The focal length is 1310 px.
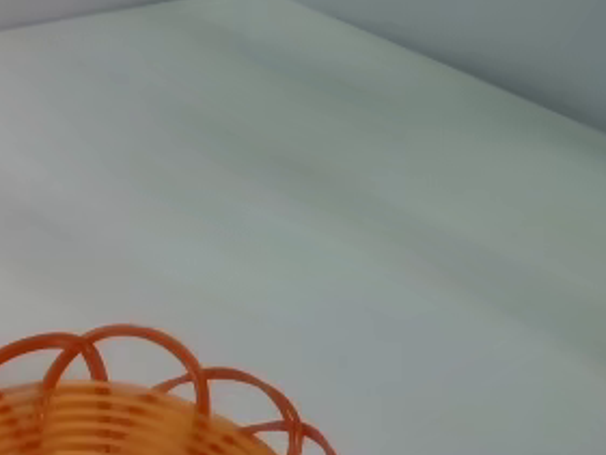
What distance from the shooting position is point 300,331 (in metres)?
0.536

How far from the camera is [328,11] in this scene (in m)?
0.995

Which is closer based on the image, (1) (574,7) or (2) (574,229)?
(2) (574,229)

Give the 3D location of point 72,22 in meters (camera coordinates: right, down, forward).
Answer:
(-0.138, -0.123, 0.794)

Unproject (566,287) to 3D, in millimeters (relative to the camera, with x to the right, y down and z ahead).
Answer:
(131, 30, 648)

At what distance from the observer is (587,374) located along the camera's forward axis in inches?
22.55

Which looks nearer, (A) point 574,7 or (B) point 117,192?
(B) point 117,192

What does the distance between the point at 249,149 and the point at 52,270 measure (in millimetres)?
191

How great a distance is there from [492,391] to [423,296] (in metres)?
0.074

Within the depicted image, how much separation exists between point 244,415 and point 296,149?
0.267 metres

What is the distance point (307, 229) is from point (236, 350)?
0.423 feet

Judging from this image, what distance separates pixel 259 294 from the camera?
0.555m

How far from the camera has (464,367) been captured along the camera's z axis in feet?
1.793

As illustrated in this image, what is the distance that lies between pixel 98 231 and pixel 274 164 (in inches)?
5.70

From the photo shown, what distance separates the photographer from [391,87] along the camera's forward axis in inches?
33.87

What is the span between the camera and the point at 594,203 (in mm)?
769

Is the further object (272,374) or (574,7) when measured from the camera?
(574,7)

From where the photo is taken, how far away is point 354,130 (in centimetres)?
76.7

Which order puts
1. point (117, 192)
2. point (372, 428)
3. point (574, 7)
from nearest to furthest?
point (372, 428) → point (117, 192) → point (574, 7)

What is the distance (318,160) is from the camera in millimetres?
709

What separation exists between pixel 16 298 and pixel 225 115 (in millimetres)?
255

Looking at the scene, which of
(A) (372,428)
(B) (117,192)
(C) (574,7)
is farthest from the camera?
(C) (574,7)

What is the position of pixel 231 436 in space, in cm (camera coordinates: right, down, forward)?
(-2.0, 5.8, 37.4)
